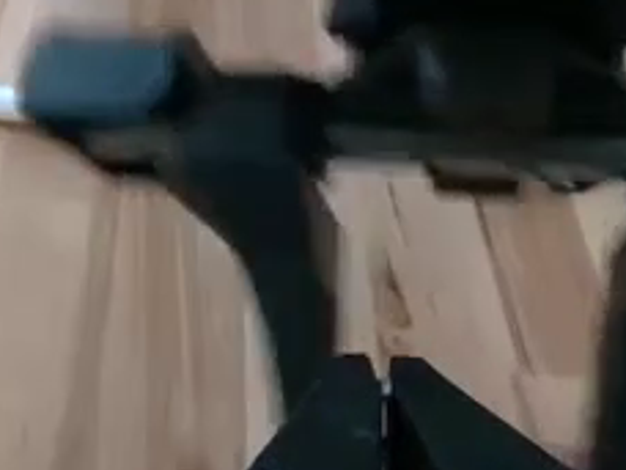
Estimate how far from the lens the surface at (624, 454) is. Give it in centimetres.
about 16.0 cm

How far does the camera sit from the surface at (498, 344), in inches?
about 12.0 in

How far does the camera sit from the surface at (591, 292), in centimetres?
about 32.6 cm

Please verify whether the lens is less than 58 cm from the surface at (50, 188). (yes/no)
yes

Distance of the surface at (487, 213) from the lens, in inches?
about 13.5 in

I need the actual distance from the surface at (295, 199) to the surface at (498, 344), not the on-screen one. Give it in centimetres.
about 16.1 cm

